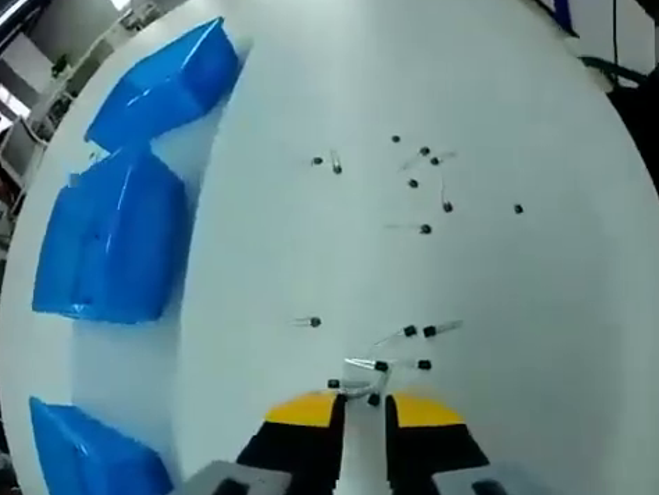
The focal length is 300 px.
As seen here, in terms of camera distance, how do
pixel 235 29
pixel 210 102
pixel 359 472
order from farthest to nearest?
pixel 235 29
pixel 210 102
pixel 359 472

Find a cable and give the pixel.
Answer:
(613, 34)

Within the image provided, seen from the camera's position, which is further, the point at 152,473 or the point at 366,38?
the point at 366,38

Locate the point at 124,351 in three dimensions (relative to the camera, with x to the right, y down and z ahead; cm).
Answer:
(-15.7, 7.4, 17.1)

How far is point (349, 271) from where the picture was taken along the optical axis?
146mm

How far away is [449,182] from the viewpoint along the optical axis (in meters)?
0.148

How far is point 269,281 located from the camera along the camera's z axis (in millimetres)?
156

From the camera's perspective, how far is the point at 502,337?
0.375 ft

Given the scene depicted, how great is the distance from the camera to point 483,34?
191 mm

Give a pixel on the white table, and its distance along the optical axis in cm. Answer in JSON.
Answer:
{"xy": [558, 319], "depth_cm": 10.8}

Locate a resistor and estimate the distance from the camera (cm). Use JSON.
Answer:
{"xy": [374, 398], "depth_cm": 12.1}

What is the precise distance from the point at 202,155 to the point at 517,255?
0.749ft

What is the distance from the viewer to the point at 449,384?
11.4cm

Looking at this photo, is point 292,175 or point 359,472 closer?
point 359,472

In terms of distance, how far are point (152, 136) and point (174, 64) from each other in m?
0.102

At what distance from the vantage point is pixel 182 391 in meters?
0.147

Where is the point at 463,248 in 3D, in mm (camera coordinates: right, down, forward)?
(66, 0, 134)

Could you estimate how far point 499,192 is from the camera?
0.453ft

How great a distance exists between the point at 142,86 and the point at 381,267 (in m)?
0.367

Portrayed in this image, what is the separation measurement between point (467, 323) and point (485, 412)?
44 mm
